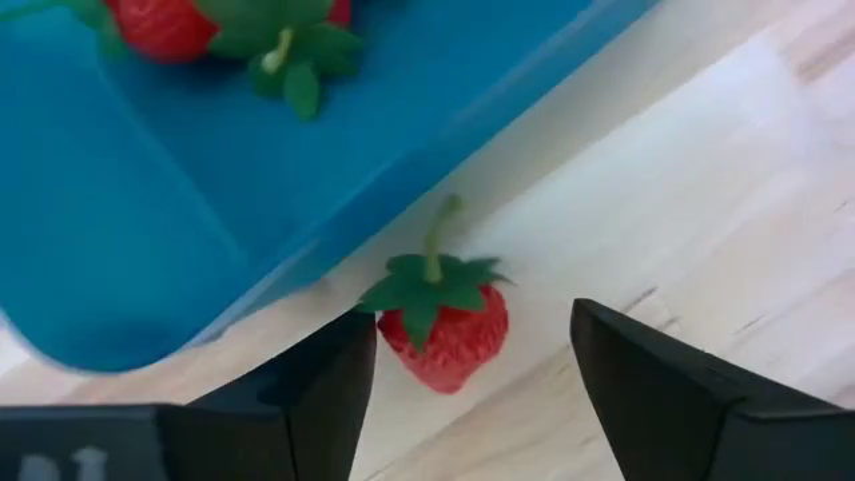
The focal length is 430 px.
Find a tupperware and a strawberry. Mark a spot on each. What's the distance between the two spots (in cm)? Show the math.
Tupperware: pixel (175, 229), depth ≈ 11.2 cm
Strawberry: pixel (441, 317), depth ≈ 10.8 cm
Offset in the image plane ≈ 7.2 cm
Depth offset = 11.2 − 10.8 = 0.4 cm
Straight-line distance = √(offset in the image plane² + depth offset²) = √(7.2² + 0.4²) = 7.2 cm
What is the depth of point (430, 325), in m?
0.105
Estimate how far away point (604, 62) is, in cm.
12.7
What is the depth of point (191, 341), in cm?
7.1
